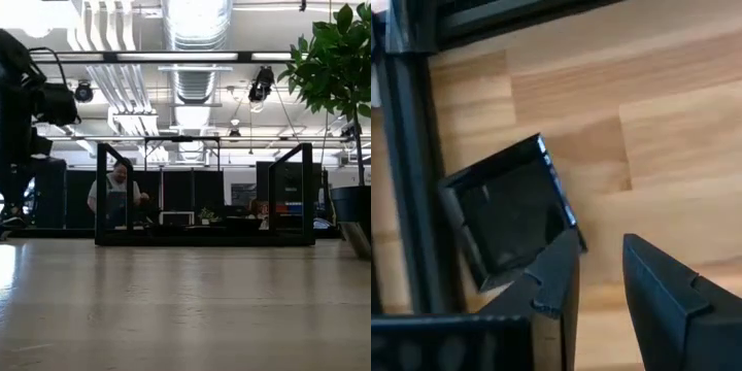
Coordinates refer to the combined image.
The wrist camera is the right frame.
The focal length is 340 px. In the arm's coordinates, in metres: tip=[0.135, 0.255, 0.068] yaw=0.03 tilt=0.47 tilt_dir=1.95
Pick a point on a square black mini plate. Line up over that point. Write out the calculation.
Square black mini plate: pixel (503, 211)
Where the gripper would land: (614, 236)
Gap right in the image ≈ -0.058 m
Gap up in the image ≈ 0.013 m
Image right, in the arm's axes = (cos(yaw), sin(yaw)) = (cos(0.03), sin(0.03)) = (1.000, 0.030)
Image up, in the arm's axes = (-sin(yaw), cos(yaw)) = (-0.030, 1.000)
Move = gap right × image right + gap up × image up = -0.058 × (1.000, 0.030) + 0.013 × (-0.030, 1.000) = (-0.058, 0.011) m
New position = tip + move = (0.135, 0.255) + (-0.058, 0.011) = (0.077, 0.266) m
Distance to move = √((-0.058)² + 0.011²) = 0.059 m
Lined up before the move (within 0.02 m)? 0.059 ≥ 0.02, so no
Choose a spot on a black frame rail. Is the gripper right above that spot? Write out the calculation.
Black frame rail: pixel (415, 206)
Where the gripper would land: (614, 236)
Gap right in the image ≈ -0.103 m
Gap up in the image ≈ 0.015 m
Image right, in the arm's axes = (cos(yaw), sin(yaw)) = (cos(0.03), sin(0.03)) = (1.000, 0.030)
Image up, in the arm's axes = (-sin(yaw), cos(yaw)) = (-0.030, 1.000)
Move = gap right × image right + gap up × image up = -0.103 × (1.000, 0.030) + 0.015 × (-0.030, 1.000) = (-0.103, 0.012) m
New position = tip + move = (0.135, 0.255) + (-0.103, 0.012) = (0.032, 0.267) m
Distance to move = √((-0.103)² + 0.012²) = 0.104 m
Lined up (within 0.02 m)? 0.104 ≥ 0.02, so no
